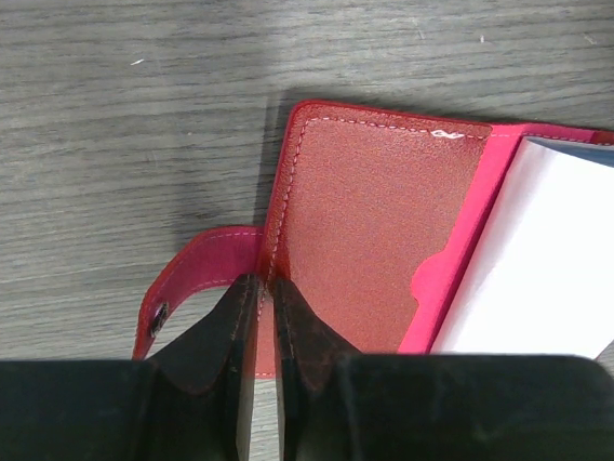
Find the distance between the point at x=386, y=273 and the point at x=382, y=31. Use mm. about 76 mm
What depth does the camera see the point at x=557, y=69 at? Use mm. about 144 mm
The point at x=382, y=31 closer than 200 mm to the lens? yes
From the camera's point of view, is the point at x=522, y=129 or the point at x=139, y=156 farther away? the point at x=522, y=129
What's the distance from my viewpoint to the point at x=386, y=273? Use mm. about 159 mm
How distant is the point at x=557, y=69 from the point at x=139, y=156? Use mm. about 124 mm
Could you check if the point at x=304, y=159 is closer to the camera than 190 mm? yes
